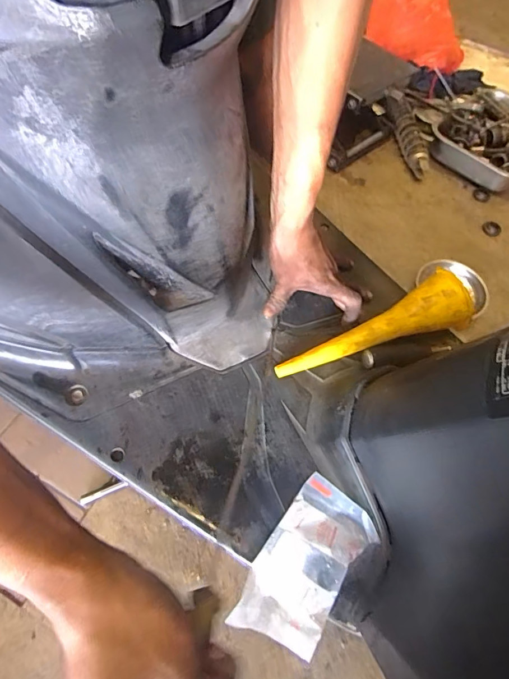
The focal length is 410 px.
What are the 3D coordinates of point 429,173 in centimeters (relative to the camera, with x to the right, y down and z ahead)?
(44.7, -42.3, 103.8)

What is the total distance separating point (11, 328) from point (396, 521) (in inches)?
15.06

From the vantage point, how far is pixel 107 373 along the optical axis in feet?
1.37

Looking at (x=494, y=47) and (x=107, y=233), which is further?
(x=494, y=47)

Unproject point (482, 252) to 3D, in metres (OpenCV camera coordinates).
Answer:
(0.527, -0.201, 0.939)

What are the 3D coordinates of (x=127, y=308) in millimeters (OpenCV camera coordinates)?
(-112, -27, 359)

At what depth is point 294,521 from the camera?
1.185ft

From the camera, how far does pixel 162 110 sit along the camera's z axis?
24.3 cm

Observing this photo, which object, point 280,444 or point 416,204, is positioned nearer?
point 280,444

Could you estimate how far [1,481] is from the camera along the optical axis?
0.21 meters

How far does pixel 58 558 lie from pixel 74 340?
22.8 cm

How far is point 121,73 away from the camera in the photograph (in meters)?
0.20

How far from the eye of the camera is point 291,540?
0.37 meters

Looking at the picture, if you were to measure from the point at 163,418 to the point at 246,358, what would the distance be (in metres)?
0.11

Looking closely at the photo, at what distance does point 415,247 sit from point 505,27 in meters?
1.24

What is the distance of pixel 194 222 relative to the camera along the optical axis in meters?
0.33

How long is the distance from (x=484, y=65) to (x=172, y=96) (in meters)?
1.65

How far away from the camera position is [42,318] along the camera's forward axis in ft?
1.16

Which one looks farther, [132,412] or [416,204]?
[416,204]

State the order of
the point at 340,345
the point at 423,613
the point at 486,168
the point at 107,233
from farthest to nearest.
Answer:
the point at 486,168 > the point at 340,345 > the point at 423,613 > the point at 107,233

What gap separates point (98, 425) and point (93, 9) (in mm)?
330

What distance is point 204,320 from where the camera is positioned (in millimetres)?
429

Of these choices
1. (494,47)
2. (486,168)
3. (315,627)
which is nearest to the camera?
(315,627)
